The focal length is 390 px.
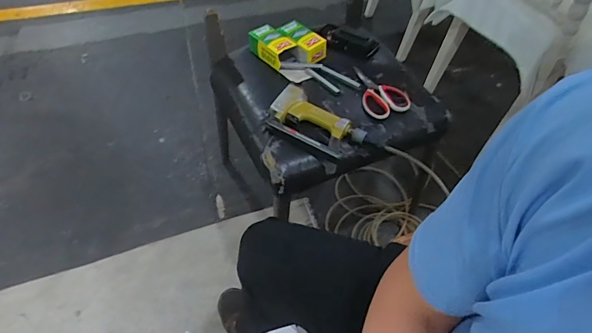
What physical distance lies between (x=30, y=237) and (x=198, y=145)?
2.060 feet

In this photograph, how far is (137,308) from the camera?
106.5cm

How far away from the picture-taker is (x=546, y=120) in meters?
0.249

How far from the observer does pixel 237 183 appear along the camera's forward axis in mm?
1335

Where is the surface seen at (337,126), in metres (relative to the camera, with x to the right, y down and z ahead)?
(0.086, -0.084, 0.813)

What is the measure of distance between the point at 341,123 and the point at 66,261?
39.27 inches

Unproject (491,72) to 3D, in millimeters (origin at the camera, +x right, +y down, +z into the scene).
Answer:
(781, -376, 1573)

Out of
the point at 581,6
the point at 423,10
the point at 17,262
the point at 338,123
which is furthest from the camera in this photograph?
the point at 423,10

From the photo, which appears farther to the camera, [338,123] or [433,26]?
[433,26]

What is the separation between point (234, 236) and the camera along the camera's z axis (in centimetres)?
118.0

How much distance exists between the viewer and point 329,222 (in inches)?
47.95

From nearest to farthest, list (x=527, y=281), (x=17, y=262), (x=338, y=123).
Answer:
(x=527, y=281), (x=338, y=123), (x=17, y=262)

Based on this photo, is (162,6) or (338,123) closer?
(338,123)

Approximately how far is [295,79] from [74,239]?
36.75 inches

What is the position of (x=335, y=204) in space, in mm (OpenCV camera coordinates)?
(123, 120, 1224)

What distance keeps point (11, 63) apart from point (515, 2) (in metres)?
1.980

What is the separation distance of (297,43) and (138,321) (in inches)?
32.68

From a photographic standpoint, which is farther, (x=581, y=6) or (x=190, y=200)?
(x=190, y=200)

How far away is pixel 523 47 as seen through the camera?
1.011 m

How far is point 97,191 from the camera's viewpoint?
1462 millimetres

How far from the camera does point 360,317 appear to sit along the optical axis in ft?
1.983

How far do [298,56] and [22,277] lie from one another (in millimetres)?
1065

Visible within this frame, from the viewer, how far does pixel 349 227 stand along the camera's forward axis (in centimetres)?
122.4
